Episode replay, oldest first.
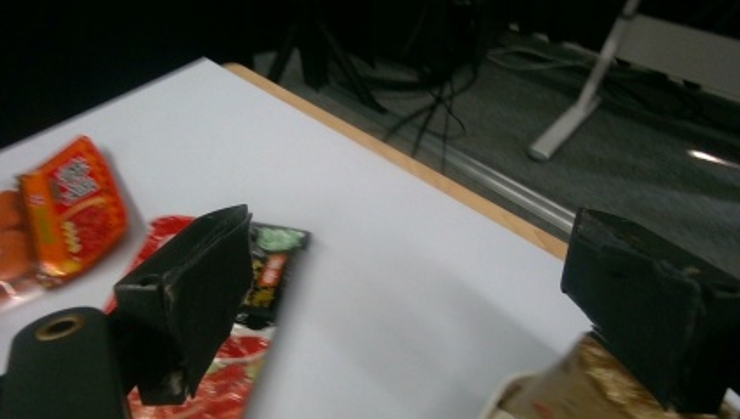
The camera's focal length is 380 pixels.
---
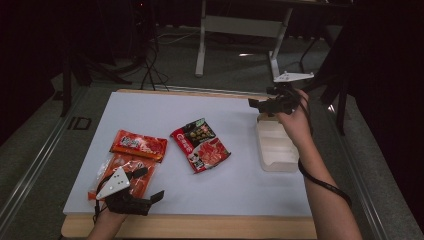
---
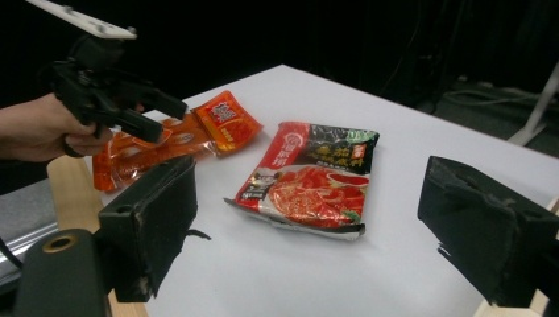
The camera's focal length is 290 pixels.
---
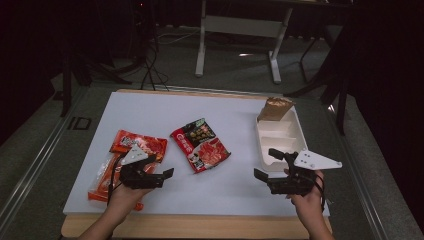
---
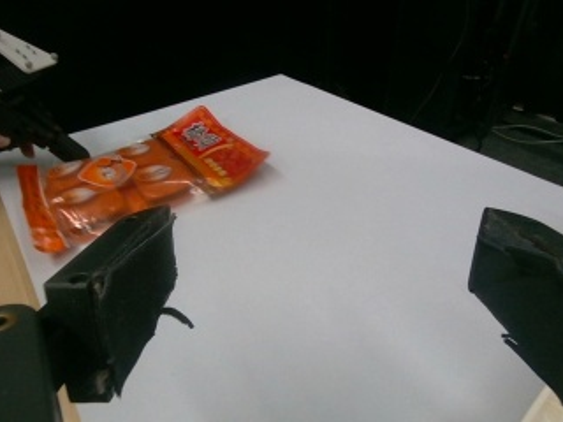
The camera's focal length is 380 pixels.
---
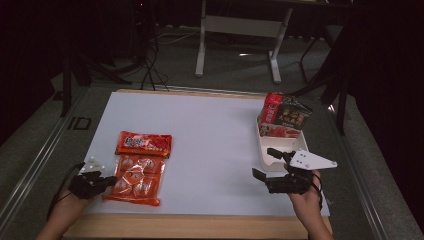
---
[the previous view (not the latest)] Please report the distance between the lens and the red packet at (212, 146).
Depth: 18.9 inches.

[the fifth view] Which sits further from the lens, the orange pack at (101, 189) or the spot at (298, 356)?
The farther one is the orange pack at (101, 189).

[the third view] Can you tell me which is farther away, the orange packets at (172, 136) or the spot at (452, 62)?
Farther: the spot at (452, 62)

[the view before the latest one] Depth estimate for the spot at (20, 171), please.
Close to 17.1 inches.

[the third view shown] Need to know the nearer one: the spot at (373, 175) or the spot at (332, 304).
The nearer one is the spot at (332, 304).

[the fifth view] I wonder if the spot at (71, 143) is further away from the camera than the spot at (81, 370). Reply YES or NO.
YES

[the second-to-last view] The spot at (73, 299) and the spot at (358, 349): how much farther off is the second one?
I'd say 8.3 inches.

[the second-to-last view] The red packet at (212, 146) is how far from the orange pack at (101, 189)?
Somewhere around 5.5 inches.

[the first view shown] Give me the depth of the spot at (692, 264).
Maybe 2.6 inches.

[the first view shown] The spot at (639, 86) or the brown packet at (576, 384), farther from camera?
I think the spot at (639, 86).

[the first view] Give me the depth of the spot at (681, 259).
Around 2.7 inches.

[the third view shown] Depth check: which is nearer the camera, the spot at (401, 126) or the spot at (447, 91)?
The spot at (401, 126), by the look of it.

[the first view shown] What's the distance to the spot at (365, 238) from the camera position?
Looks like 15.0 inches.

